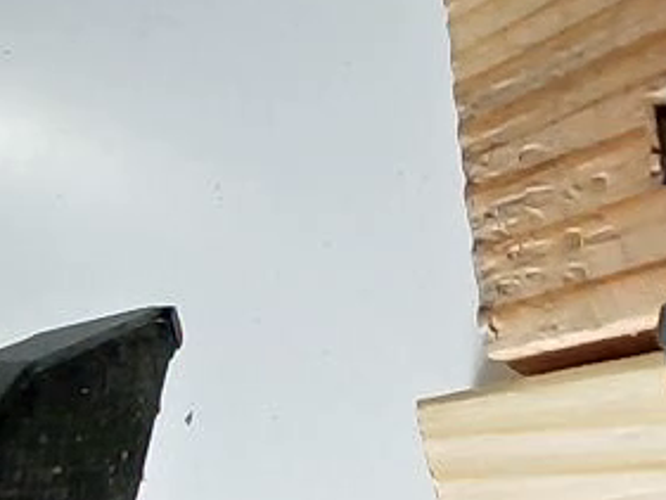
Checking: how far is the surface at (91, 283) from my camera right now? No need to be exact.
Answer: 25 cm
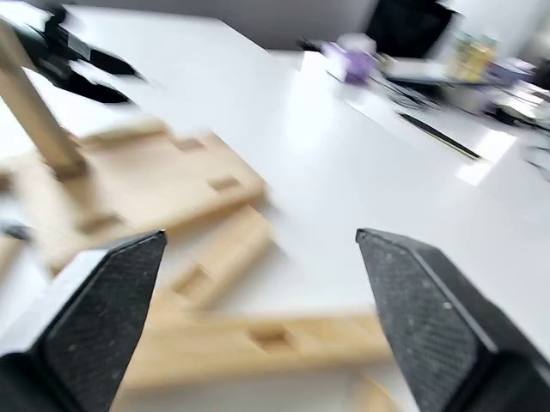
Checking: how far is the surface at (109, 259) from my camera right now? No need to be exact.
Answer: 7 cm
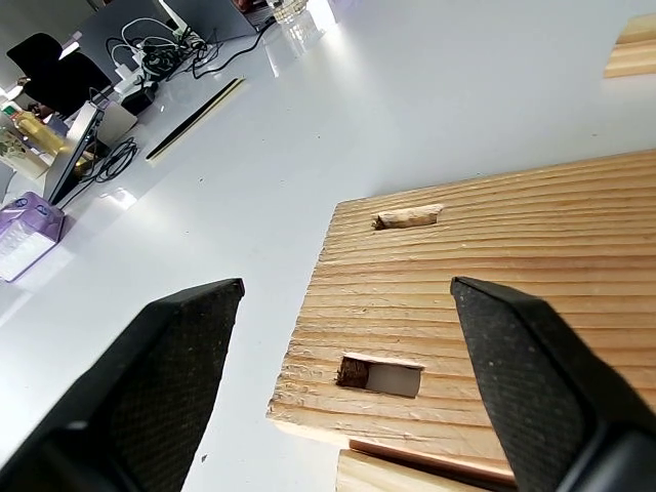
Checking: how far is the surface at (31, 154) from my camera right now? No need to be exact.
Answer: 82 cm
